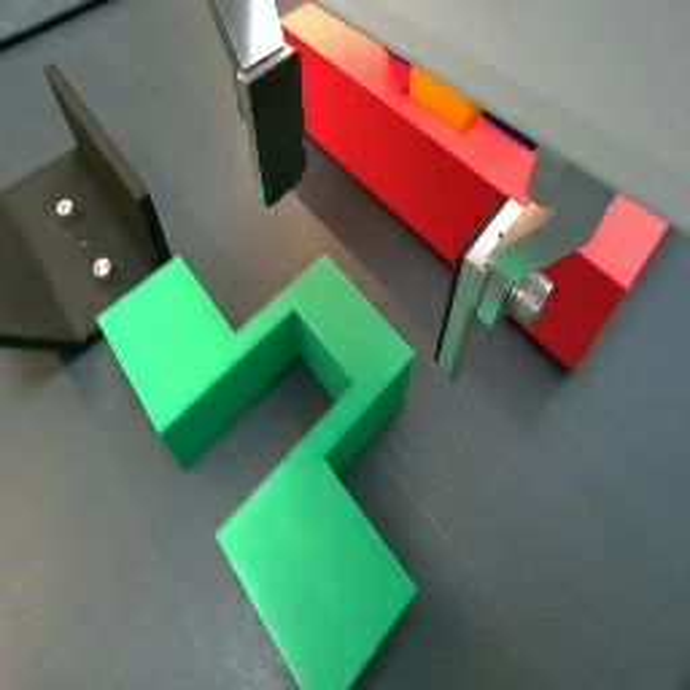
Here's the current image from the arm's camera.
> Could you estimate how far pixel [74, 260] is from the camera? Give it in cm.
About 24.2 centimetres
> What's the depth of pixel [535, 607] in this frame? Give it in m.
About 0.171 metres
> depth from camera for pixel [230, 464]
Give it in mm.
About 197 millimetres
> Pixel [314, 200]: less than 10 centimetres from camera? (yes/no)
No
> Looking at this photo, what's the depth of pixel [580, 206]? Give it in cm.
About 9.0 centimetres
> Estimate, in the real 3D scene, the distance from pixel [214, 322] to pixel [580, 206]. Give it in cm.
About 15.3 centimetres
